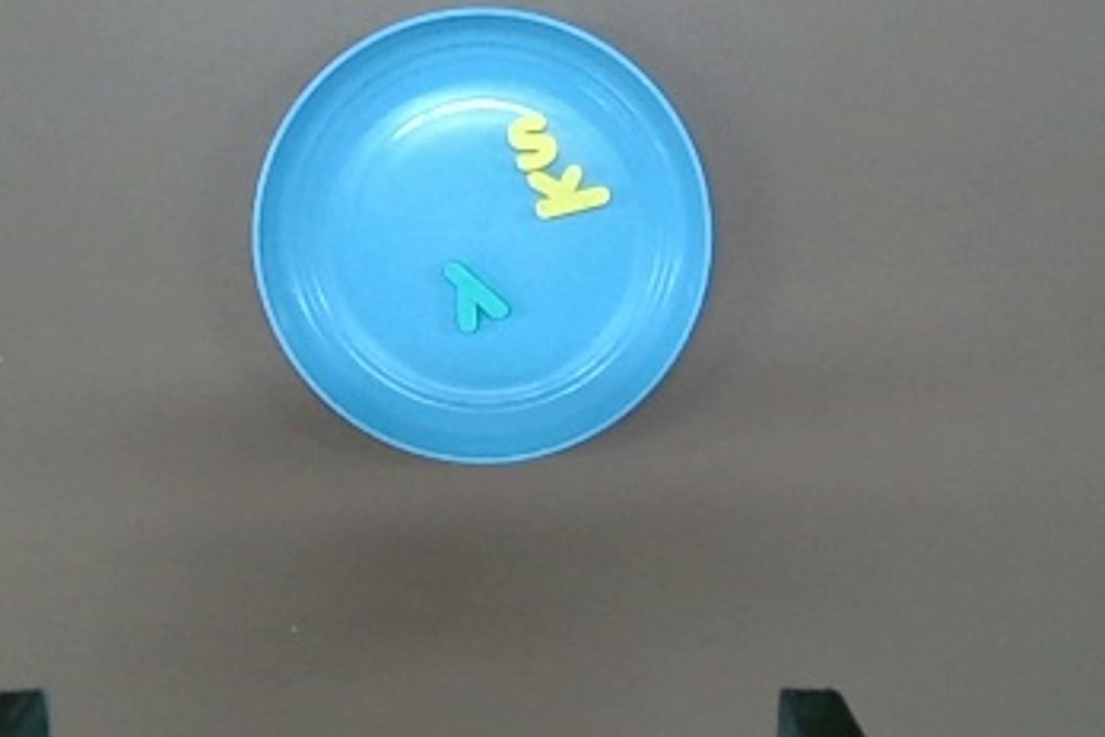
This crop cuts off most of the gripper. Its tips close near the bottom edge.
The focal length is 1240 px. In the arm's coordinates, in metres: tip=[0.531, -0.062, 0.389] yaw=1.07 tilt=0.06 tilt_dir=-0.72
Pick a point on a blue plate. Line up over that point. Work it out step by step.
Blue plate: at (481, 208)
Spot straight below the gripper: (484, 267)
Error right in the picture: about -0.001 m
Error up in the picture: about 0.025 m
Picture right, in the arm's axes = (cos(yaw), sin(yaw)) = (cos(1.07), sin(1.07)) = (0.480, 0.877)
Picture up, in the arm's axes = (-sin(yaw), cos(yaw)) = (-0.877, 0.480)
Move = error right * picture right + error up * picture up = -0.001 * (0.480, 0.877) + 0.025 * (-0.877, 0.480) = (-0.022, 0.011) m
Target = tip + move = (0.531, -0.062) + (-0.022, 0.011) = (0.509, -0.051) m
Distance to move = sqrt((-0.022)^2 + 0.011^2) = 0.025 m
Lined up before moving (within 0.02 m)? 0.025 >= 0.02, so no
